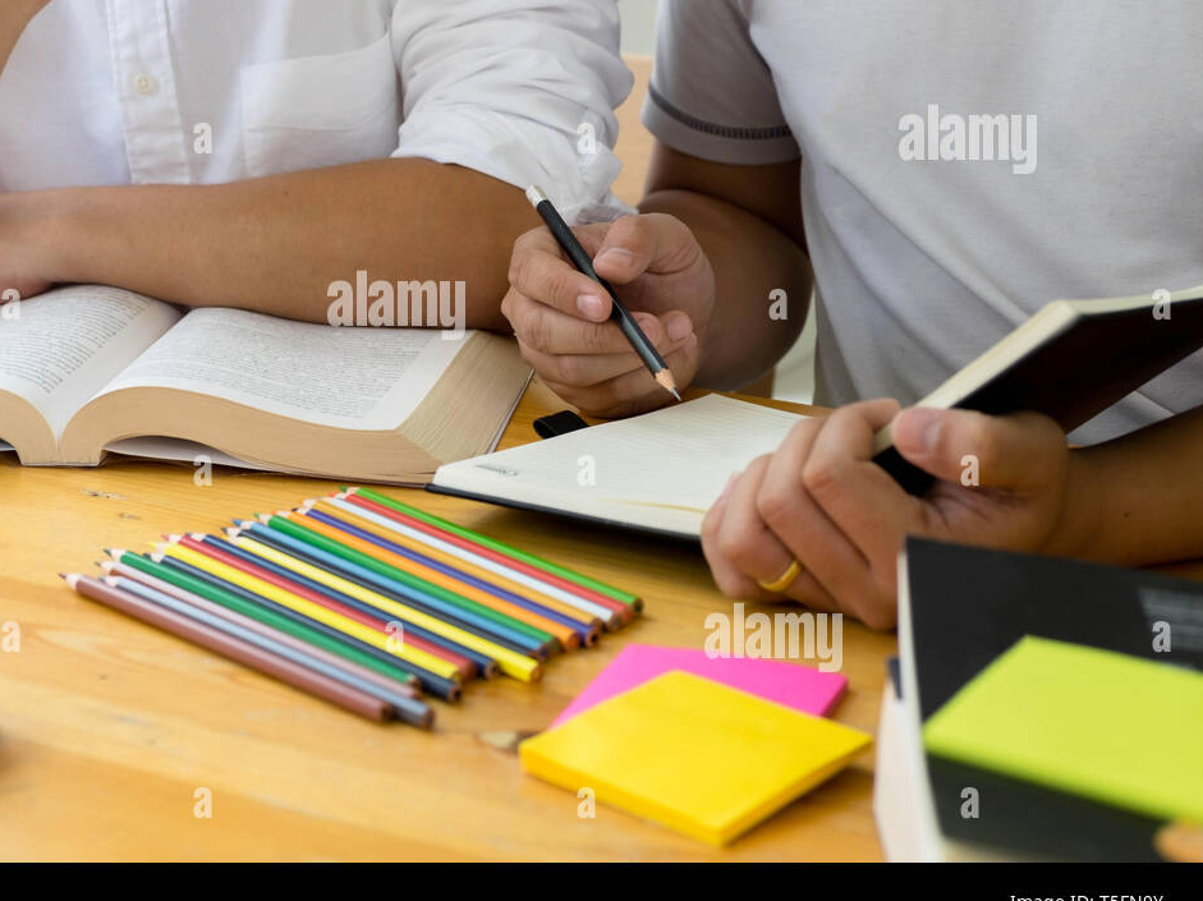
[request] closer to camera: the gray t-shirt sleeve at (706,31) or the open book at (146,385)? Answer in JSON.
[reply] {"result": "open book"}
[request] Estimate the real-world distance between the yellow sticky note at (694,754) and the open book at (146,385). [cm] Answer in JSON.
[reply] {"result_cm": 30.8}
